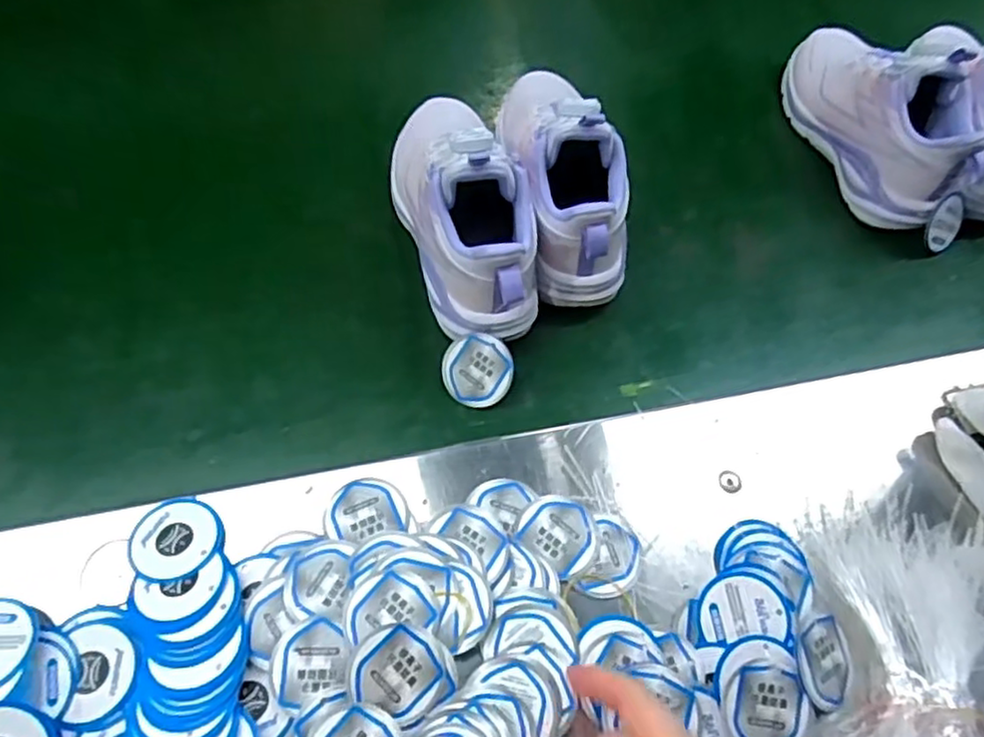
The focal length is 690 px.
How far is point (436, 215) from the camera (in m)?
0.440
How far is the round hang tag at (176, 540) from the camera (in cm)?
38.0
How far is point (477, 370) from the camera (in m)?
0.462
